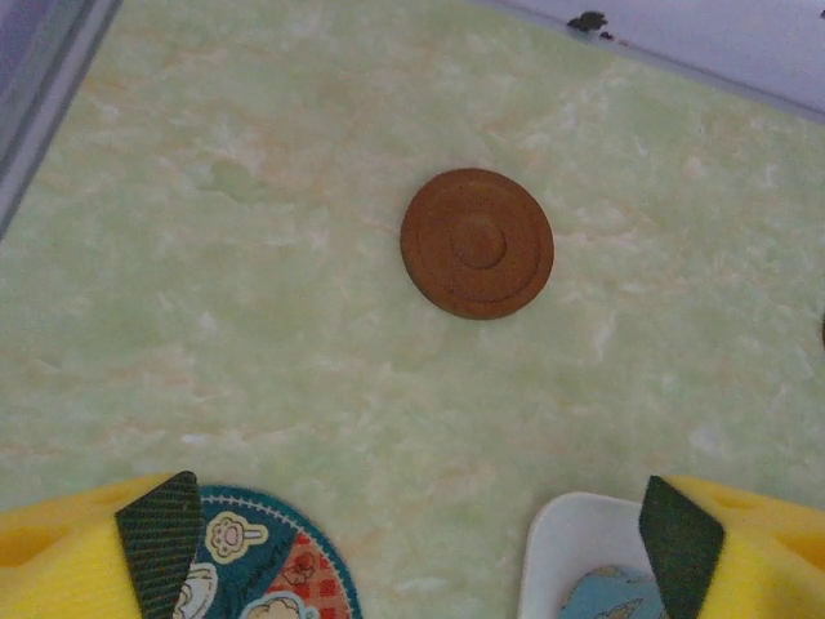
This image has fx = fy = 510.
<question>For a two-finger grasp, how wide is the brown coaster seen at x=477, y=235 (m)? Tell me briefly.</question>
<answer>The brown coaster seen at x=477, y=235 is roughly 0.11 metres across.</answer>
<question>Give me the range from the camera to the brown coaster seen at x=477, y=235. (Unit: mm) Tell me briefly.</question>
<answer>The brown coaster seen at x=477, y=235 has a depth from the camera of 355 millimetres.</answer>
